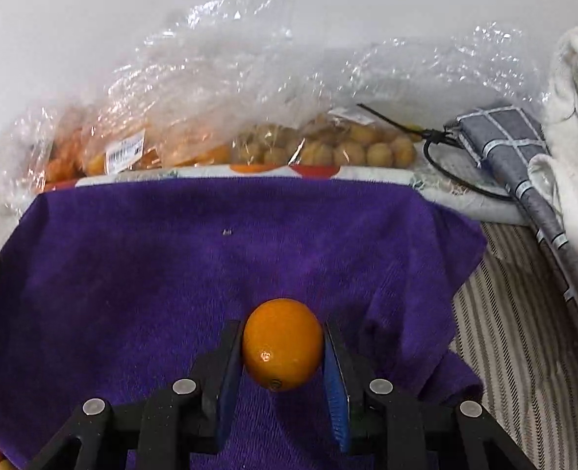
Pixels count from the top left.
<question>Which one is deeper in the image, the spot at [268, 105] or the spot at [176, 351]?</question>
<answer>spot at [268, 105]</answer>
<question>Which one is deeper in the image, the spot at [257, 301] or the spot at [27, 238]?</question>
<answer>spot at [27, 238]</answer>
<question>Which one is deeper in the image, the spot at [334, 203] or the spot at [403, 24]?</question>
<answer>spot at [403, 24]</answer>
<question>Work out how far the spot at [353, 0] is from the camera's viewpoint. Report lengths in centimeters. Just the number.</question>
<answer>19.4</answer>
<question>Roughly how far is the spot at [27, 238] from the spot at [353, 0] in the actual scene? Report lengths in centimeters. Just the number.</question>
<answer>35.4</answer>
